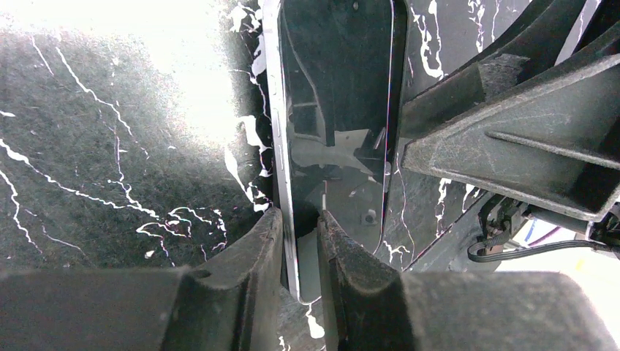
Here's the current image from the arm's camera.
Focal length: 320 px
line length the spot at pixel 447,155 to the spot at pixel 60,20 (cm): 14.4
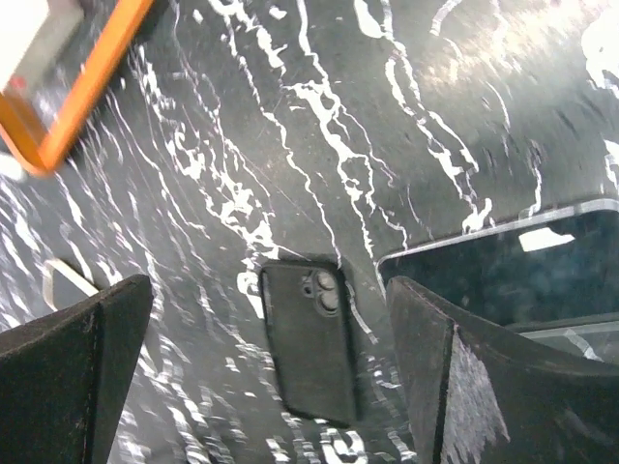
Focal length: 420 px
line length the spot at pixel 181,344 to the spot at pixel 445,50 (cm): 36.6
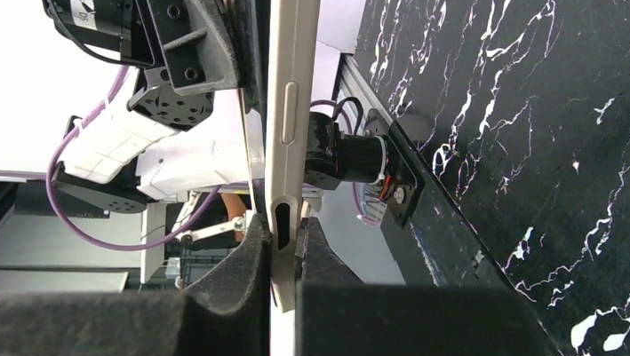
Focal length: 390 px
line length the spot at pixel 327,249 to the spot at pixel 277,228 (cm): 2.0
